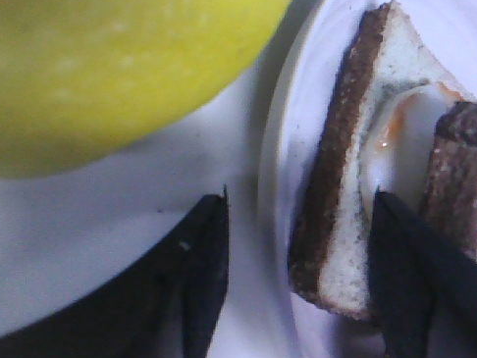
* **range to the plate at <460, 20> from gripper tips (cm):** 18
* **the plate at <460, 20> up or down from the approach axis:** up
